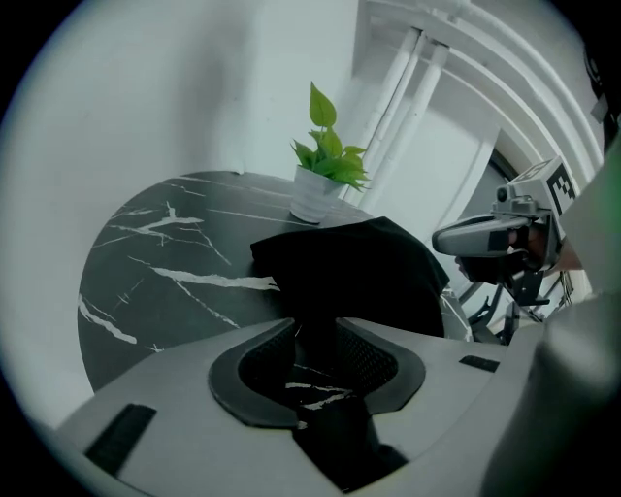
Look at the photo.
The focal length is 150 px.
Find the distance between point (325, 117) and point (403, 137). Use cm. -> 70.1 centimetres.
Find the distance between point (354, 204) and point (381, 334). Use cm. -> 88.1 centimetres.
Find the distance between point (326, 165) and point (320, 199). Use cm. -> 6.3 centimetres.
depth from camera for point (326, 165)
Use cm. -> 22.7 centimetres.
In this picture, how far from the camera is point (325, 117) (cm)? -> 21.1 centimetres.
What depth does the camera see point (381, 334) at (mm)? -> 74 millimetres.
